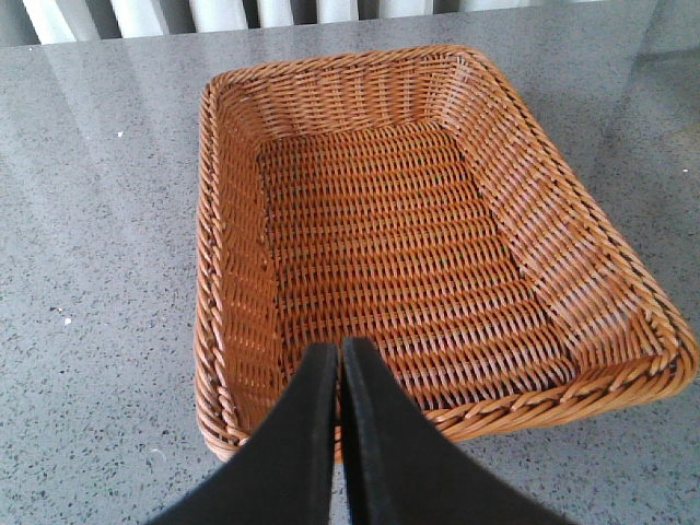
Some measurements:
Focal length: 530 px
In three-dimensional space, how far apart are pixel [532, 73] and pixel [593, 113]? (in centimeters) 8.5 centimeters
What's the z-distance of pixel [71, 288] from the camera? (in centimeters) 37.6 centimeters
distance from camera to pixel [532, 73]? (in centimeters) 56.0 centimeters
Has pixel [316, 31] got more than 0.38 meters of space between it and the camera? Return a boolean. true
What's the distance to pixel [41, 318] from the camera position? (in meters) 0.359 meters
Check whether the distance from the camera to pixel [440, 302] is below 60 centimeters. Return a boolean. true
